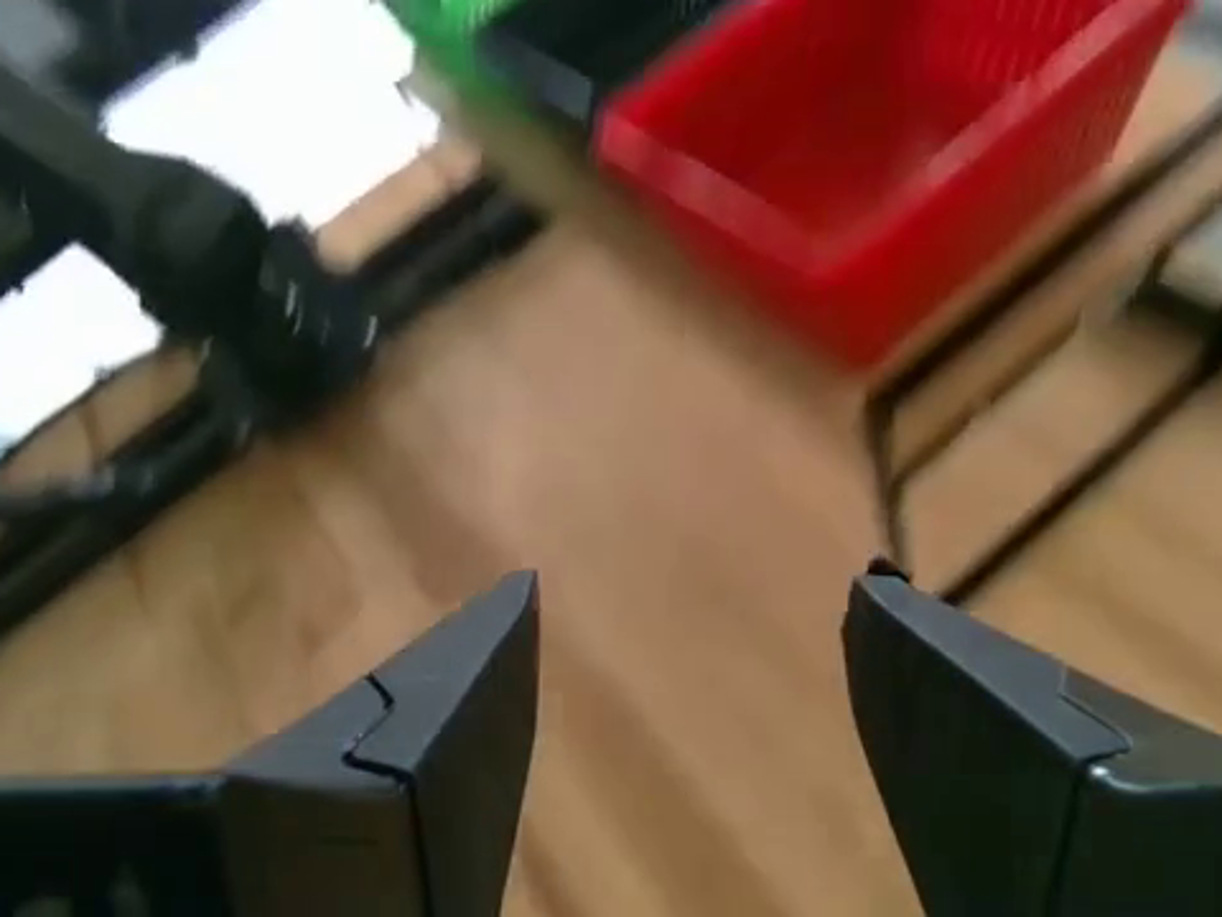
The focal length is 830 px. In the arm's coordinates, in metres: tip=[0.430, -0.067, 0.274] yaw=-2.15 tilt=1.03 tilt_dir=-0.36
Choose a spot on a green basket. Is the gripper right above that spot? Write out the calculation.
Green basket: at (436, 36)
Spot straight below the gripper: (886, 903)
Offset right in the picture ≈ -0.131 m
Offset up in the picture ≈ 0.354 m
Picture right, in the arm's axes = (cos(yaw), sin(yaw)) = (cos(-2.15), sin(-2.15)) = (-0.547, -0.837)
Picture up, in the arm's axes = (-sin(yaw), cos(yaw)) = (0.837, -0.547)
Move = offset right × picture right + offset up × picture up = -0.131 × (-0.547, -0.837) + 0.354 × (0.837, -0.547) = (0.368, -0.084) m
Target = tip + move = (0.430, -0.067) + (0.368, -0.084) = (0.798, -0.151) m
Distance to move = √(0.368² + (-0.084)²) = 0.377 m
Lined up (within 0.02 m)? 0.377 ≥ 0.02, so no
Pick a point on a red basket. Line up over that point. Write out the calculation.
Red basket: at (849, 138)
Spot straight below the gripper: (886, 903)
Offset right in the picture ≈ 0.044 m (as if seen from straight overhead; perspective puts the point's pixel left of the landing spot)
Offset up in the picture ≈ 0.246 m
Picture right, in the arm's axes = (cos(yaw), sin(yaw)) = (cos(-2.15), sin(-2.15)) = (-0.547, -0.837)
Picture up, in the arm's axes = (-sin(yaw), cos(yaw)) = (0.837, -0.547)
Move = offset right × picture right + offset up × picture up = 0.044 × (-0.547, -0.837) + 0.246 × (0.837, -0.547) = (0.182, -0.171) m
Target = tip + move = (0.430, -0.067) + (0.182, -0.171) = (0.612, -0.238) m
Distance to move = √(0.182² + (-0.171)²) = 0.250 m
Lined up to begin with (within 0.02 m)? 0.250 ≥ 0.02, so no
